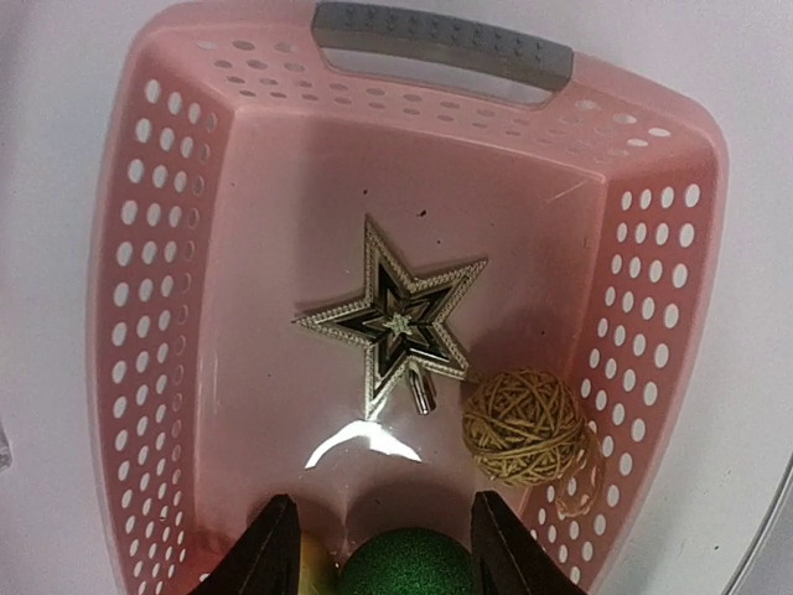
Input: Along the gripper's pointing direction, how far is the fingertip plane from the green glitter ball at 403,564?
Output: The green glitter ball at 403,564 is 38 millimetres ahead.
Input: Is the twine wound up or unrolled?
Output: The twine is wound up into a ball, with a little hanging loose.
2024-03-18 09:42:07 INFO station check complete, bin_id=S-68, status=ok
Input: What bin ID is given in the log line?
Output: S-68
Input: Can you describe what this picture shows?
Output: A pink plastic basket with holes in its sides, seen from above, holds a star ornament, a ball of twine, a green glittery object and a partly hidden yellowish one, with two dark gripper fingers at the bottom edge.
